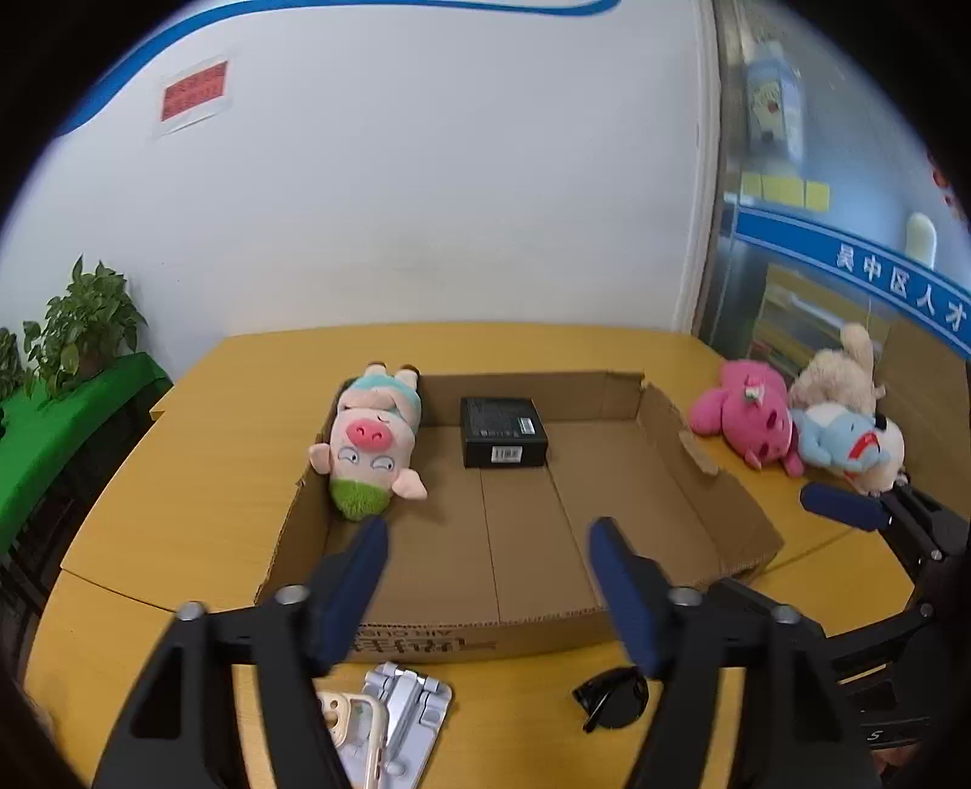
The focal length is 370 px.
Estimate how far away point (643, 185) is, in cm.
77.1
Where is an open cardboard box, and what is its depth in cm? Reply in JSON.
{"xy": [698, 504], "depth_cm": 39.6}
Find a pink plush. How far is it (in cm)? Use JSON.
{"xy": [747, 416], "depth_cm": 46.5}
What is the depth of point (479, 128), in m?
0.664
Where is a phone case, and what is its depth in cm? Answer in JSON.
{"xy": [352, 723], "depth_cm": 18.5}
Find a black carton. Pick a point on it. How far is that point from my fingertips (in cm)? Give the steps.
Where the fingertips would meet: at (486, 517), depth ≈ 13.1 cm
Black carton: at (501, 431), depth ≈ 44.7 cm
Ahead = object depth - fingertip depth = 44.7 - 13.1 = 31.6 cm
Right of the fingertips ≈ 1.7 cm
Down from the fingertips ≈ -2.1 cm
Total distance = √(ahead² + right² + down²) = √(31.6² + 1.7² + (-2.1)²) = 31.7 cm
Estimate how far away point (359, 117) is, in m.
0.605
